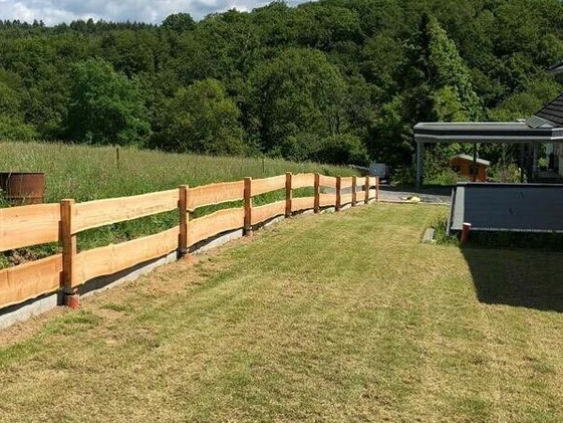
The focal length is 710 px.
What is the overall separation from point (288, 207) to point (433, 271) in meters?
4.79

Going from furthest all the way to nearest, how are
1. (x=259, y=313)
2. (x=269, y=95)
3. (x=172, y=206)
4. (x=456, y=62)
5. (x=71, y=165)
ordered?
(x=269, y=95), (x=456, y=62), (x=71, y=165), (x=172, y=206), (x=259, y=313)

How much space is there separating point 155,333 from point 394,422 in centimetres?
208

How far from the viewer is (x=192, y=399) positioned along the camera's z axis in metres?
4.04

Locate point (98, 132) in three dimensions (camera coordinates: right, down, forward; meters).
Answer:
(-17.17, -7.46, 65.57)

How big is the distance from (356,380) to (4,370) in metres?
2.17

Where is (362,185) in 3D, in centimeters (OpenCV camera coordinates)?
(224, -73, 2013)

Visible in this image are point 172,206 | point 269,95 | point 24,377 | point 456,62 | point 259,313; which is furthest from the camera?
point 269,95

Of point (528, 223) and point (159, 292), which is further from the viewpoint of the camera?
point (528, 223)

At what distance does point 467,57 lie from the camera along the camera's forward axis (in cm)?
7665

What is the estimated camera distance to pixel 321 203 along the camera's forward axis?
51.1 ft

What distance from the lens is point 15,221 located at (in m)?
5.11

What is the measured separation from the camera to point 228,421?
378 centimetres

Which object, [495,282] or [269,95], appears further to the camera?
[269,95]

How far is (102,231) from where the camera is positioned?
749 cm

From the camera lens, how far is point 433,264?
884 cm

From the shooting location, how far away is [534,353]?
5354 millimetres

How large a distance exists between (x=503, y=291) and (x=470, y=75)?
63869 mm

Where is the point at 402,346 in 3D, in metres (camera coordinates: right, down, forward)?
(0.88, 0.98, 5.33)

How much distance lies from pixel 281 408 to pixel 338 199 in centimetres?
1286

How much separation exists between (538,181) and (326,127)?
4159 cm

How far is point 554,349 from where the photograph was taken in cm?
549
